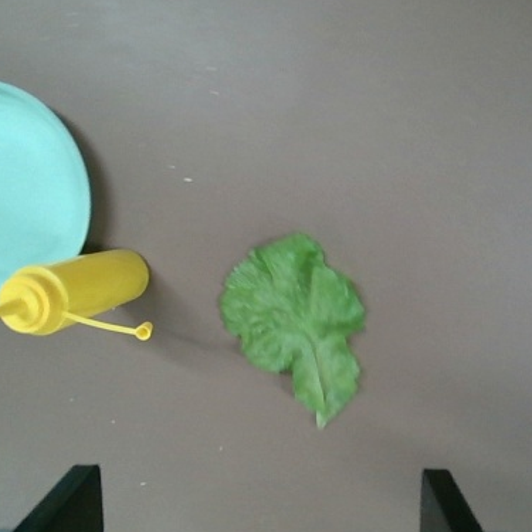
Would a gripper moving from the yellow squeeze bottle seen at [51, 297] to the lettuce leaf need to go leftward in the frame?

no

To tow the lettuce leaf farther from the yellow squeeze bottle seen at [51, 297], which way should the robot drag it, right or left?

right

